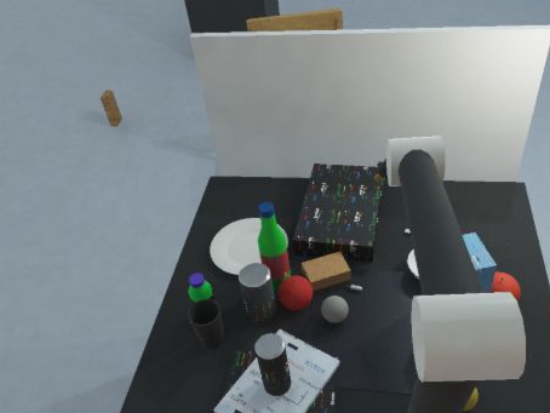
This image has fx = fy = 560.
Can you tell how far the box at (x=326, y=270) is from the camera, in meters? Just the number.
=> 1.24
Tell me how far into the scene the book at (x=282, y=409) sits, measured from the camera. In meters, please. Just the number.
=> 1.01
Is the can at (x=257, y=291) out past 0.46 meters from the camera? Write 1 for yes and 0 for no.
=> 1
